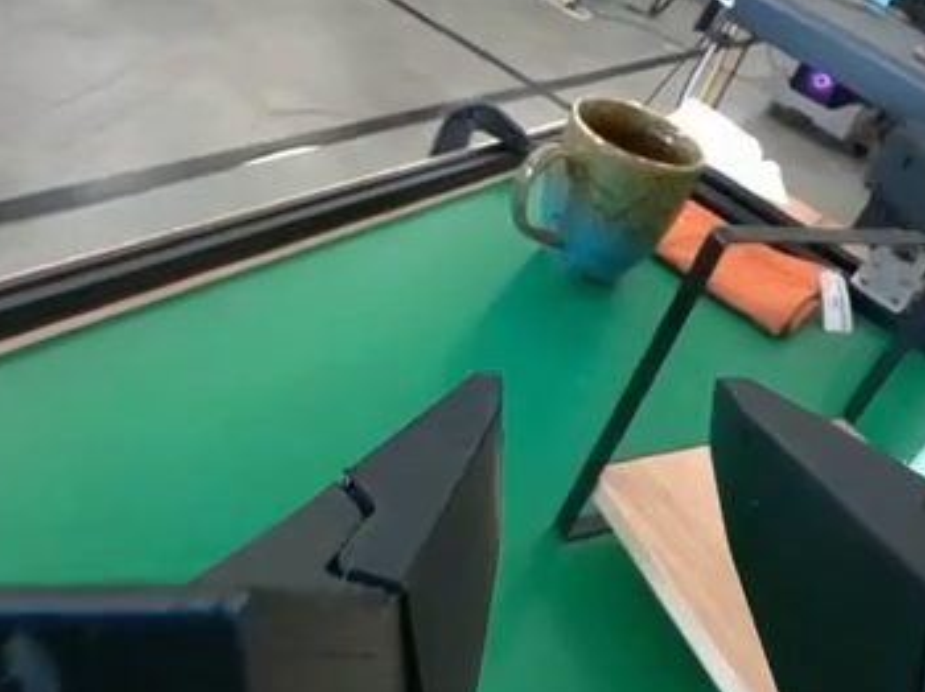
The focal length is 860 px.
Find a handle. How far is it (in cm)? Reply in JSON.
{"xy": [553, 157], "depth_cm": 58.5}
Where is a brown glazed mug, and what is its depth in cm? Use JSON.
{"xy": [617, 173], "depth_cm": 56.7}
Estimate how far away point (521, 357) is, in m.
0.536
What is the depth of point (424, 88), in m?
3.005
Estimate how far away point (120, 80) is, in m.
2.344
